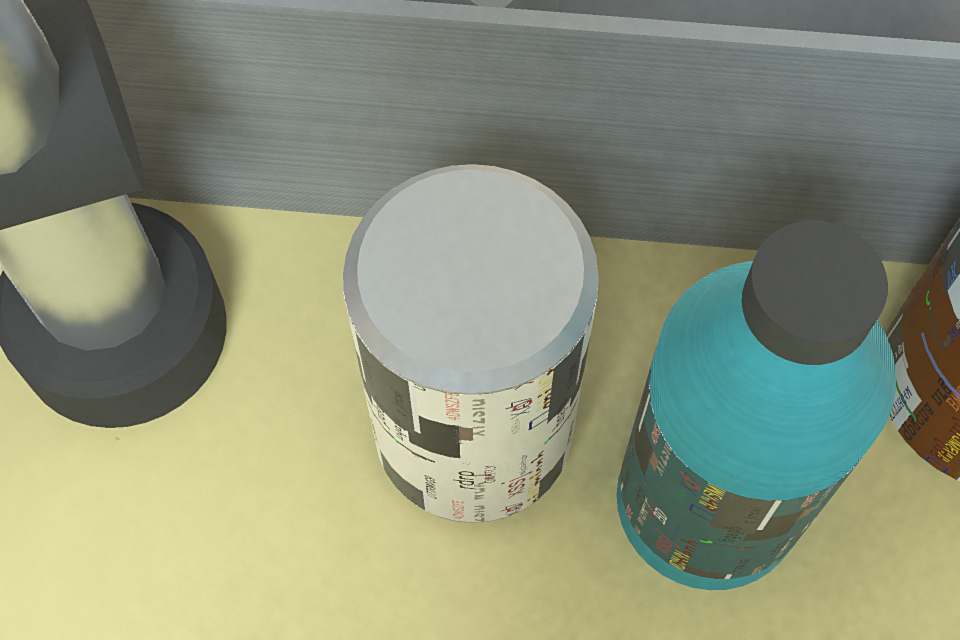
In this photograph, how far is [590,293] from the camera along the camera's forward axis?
1.138 feet

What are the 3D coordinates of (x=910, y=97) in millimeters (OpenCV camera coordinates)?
(125, -65, 395)

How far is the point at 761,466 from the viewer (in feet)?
1.085

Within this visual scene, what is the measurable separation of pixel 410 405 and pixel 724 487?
0.274 feet

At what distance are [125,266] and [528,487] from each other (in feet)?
0.458

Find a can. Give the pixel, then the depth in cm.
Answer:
[471,336], 33.9 cm

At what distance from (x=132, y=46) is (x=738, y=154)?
0.624 ft

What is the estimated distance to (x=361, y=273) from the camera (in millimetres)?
347

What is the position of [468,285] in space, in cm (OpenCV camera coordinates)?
(-0.3, -0.9, 34.5)

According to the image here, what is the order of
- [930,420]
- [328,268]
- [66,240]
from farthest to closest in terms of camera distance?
[328,268], [930,420], [66,240]

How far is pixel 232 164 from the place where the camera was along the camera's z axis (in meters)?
0.467

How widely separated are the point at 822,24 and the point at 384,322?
0.875 ft

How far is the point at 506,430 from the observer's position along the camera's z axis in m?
0.366

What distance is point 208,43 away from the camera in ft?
1.325

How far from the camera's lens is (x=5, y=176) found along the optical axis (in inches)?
12.99

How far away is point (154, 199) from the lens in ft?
1.626

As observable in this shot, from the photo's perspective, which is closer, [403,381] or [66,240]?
[403,381]

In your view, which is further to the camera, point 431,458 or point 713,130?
point 713,130
